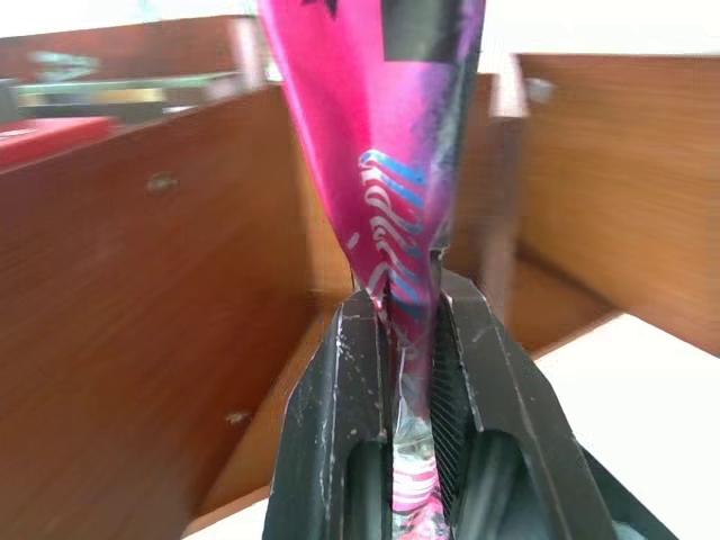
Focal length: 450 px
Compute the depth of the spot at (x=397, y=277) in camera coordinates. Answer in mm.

The camera is 66 mm from the spot at (x=397, y=277).

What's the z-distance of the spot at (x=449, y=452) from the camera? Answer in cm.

Roughly 6.8 cm.

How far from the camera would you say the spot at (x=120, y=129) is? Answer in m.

The spot at (x=120, y=129) sits about 0.164 m away.

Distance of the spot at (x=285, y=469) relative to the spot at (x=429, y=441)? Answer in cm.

roughly 3.5 cm

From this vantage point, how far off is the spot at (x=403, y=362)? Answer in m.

I'd say 0.075 m.

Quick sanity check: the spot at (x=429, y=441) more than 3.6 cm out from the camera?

Yes

